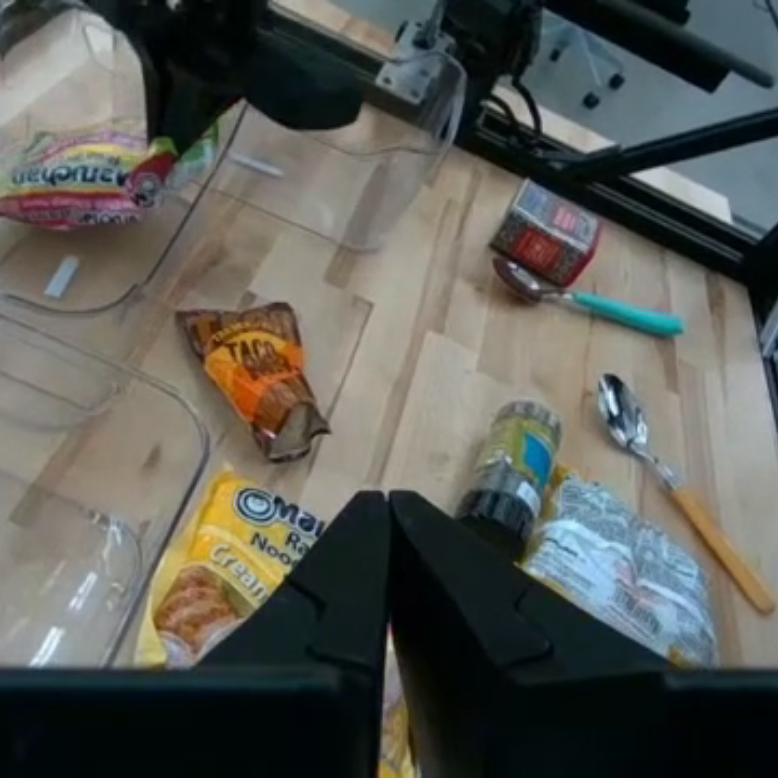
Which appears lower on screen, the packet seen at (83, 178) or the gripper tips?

the gripper tips

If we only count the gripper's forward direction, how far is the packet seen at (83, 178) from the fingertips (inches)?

13.3

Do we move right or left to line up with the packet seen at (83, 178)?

left

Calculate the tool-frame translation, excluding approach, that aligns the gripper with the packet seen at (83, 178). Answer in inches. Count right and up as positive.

(-6.2, 1.4)

